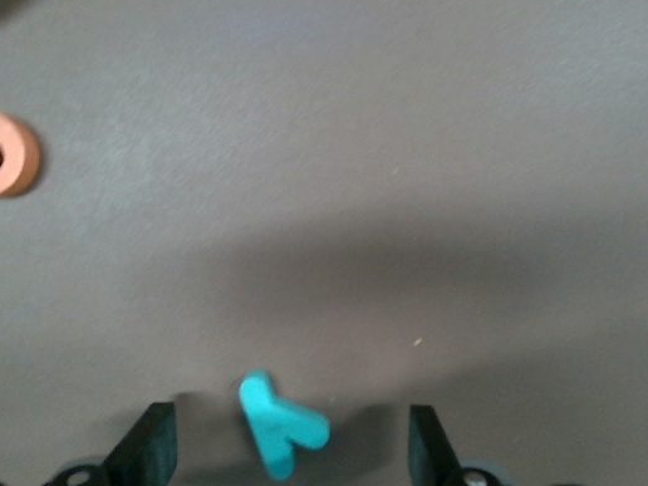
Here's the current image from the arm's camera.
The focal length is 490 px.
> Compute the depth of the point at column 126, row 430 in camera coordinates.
It's about 16.1 cm away.
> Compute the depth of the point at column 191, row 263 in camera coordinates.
It's about 15.8 cm away.
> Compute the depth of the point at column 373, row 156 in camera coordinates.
It's about 15.8 cm away.
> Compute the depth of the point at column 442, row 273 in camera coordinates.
It's about 16.1 cm away.
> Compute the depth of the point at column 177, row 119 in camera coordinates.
It's about 15.5 cm away.
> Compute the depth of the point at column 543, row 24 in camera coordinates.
It's about 15.6 cm away.
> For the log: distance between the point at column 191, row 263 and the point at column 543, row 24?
~13.8 cm
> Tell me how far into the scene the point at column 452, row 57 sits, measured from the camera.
Depth: 15.6 cm.
